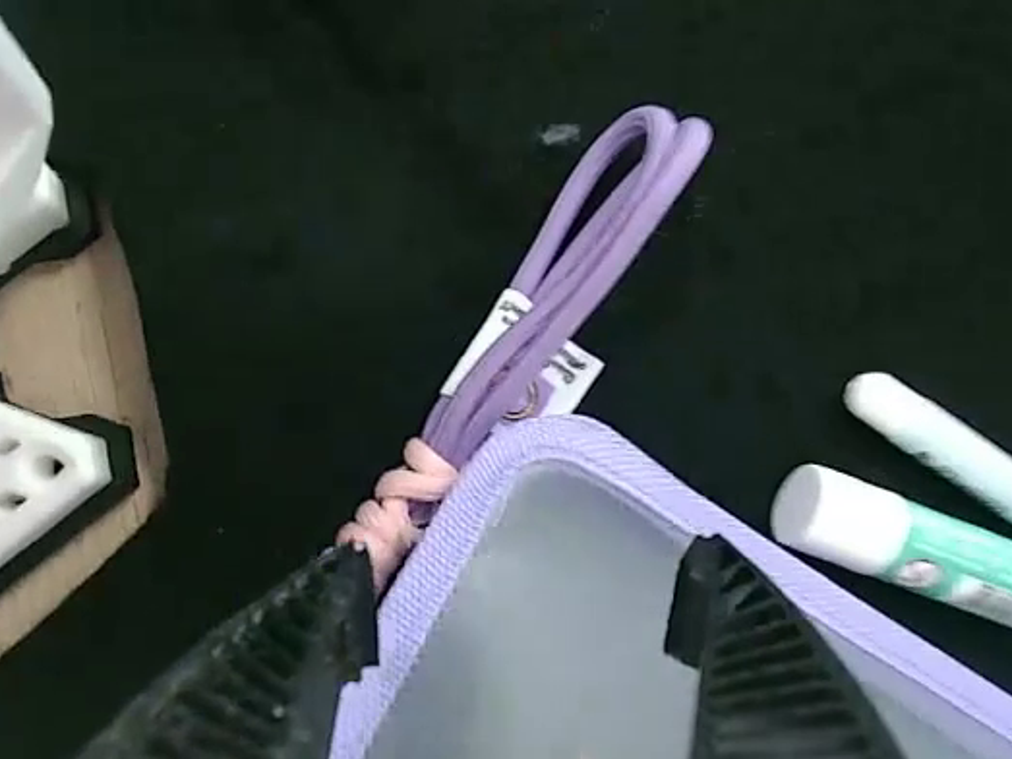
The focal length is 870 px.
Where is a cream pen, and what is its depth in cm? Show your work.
Position in the image: (941, 440)
Endpoints: (954, 482), (985, 437)
Apparent span = √((985 - 954)² + (482 - 437)²) = 55 px
Physical span ≈ 1.3 cm
Distance = focal length × physical span / apparent span = 870 × 1.3 / 55 = 20.6 cm
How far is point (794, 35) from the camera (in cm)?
22.6
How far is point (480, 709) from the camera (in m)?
0.21
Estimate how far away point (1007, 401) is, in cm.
22.8
